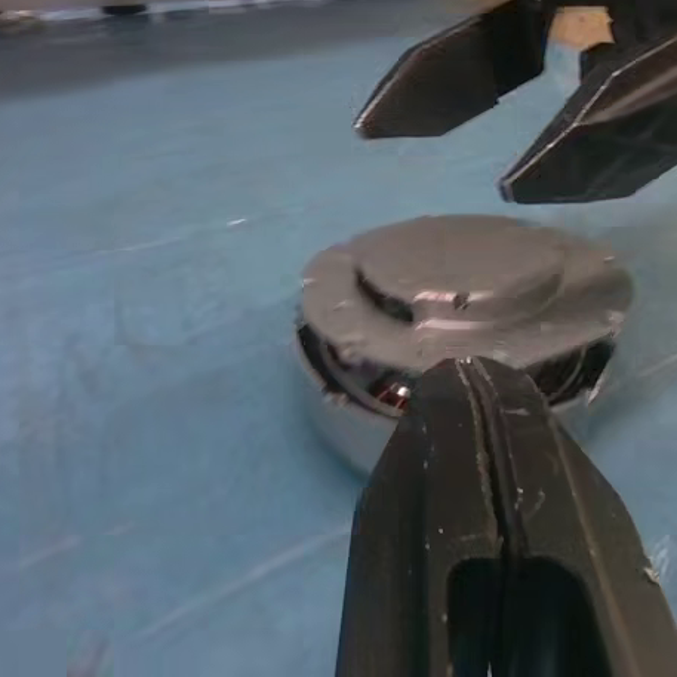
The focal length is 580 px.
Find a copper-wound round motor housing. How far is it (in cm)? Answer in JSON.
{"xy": [403, 298], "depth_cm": 14.3}
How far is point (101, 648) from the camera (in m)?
0.131
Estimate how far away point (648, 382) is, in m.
0.201
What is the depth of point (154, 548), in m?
0.150
